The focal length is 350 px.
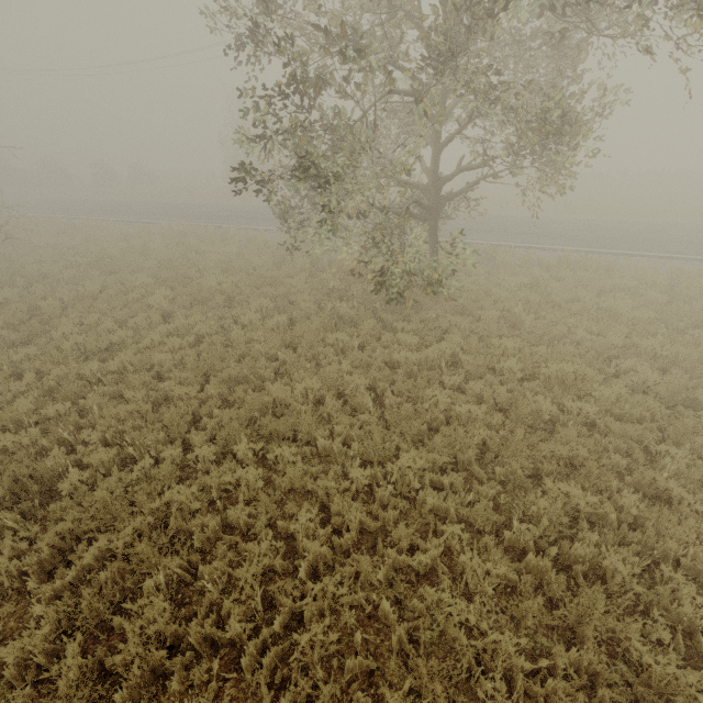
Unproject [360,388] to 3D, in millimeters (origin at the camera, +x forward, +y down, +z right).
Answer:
(7086, 742, 188)

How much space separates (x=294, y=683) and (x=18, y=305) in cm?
1357

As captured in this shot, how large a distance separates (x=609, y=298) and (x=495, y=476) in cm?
815

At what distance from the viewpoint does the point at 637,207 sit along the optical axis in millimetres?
22797

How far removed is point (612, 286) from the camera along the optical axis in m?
11.8

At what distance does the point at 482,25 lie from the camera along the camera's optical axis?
6297 millimetres

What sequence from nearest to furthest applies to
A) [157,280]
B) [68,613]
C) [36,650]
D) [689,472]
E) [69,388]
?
[36,650], [68,613], [689,472], [69,388], [157,280]

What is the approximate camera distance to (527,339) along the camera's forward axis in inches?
352

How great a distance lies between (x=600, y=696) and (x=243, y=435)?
5.48 metres

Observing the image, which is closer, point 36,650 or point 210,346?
point 36,650

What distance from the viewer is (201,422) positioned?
684 cm

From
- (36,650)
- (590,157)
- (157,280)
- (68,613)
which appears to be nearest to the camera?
(36,650)

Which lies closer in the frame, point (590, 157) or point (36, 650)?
point (36, 650)

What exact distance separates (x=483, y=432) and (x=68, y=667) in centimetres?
620

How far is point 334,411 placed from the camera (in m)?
6.98

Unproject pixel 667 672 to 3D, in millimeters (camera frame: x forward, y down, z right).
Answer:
(3344, 3056, 3004)

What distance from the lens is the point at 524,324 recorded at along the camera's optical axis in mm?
9539

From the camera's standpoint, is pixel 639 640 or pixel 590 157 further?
pixel 590 157

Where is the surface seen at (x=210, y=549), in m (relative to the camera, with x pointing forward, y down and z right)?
(4.83, 2.73, -1.94)

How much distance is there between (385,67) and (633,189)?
108 ft
